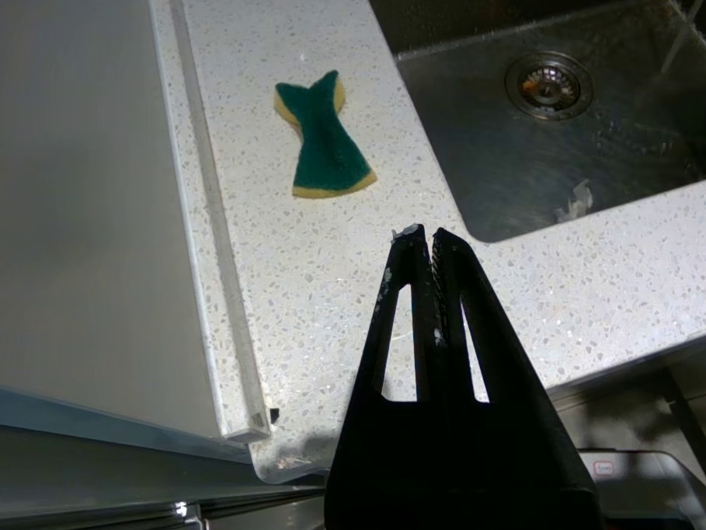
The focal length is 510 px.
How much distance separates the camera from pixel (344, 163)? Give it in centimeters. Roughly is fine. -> 34 cm.
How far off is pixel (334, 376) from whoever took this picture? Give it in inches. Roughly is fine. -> 11 in.
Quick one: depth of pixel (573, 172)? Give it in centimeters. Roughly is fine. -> 56 cm.
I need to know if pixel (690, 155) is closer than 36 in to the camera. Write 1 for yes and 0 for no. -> 1
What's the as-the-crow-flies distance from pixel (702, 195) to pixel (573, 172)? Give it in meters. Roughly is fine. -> 0.24 m.
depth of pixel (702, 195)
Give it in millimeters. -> 321 mm.
